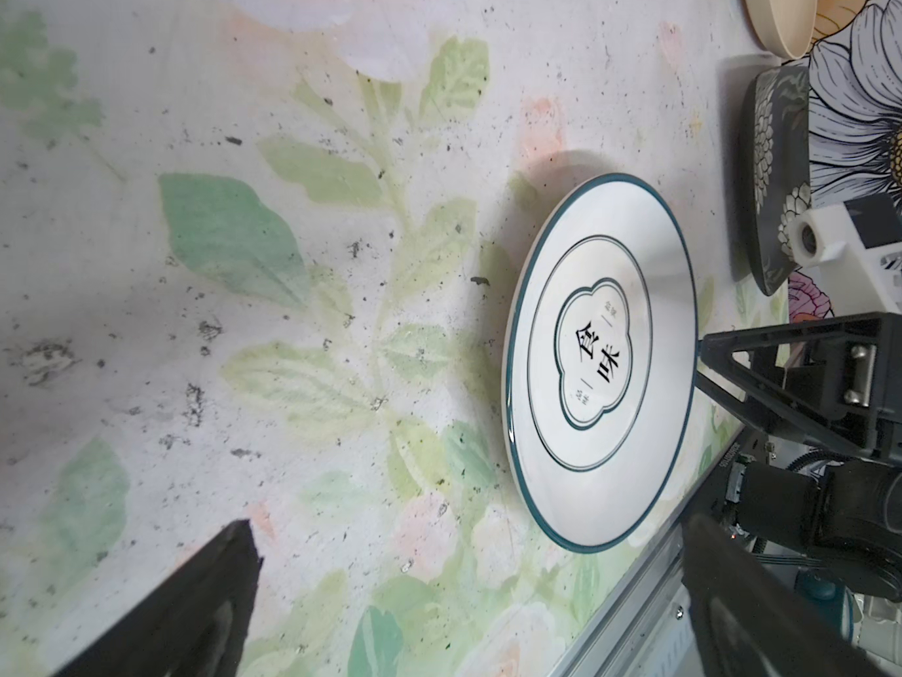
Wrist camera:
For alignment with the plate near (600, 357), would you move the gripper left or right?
Right.

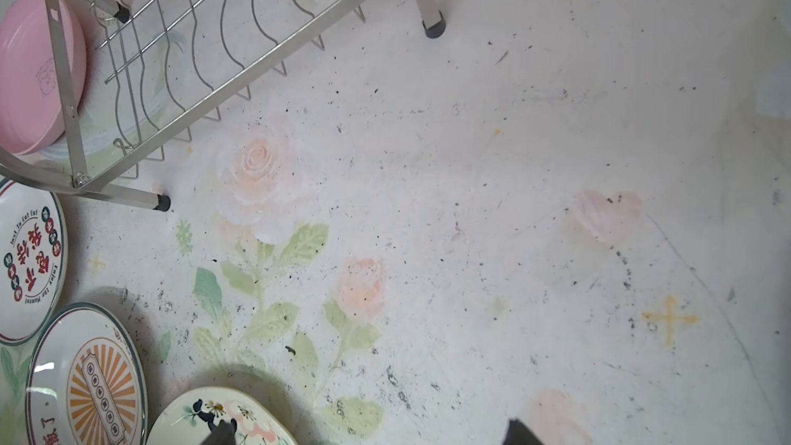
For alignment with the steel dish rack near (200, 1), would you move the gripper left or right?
Left.

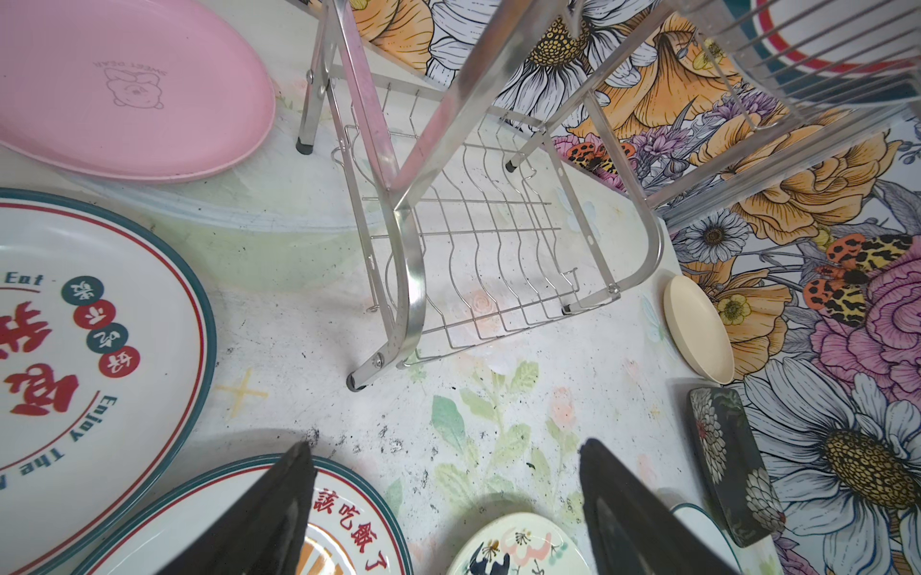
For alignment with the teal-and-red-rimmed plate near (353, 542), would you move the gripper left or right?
Left.

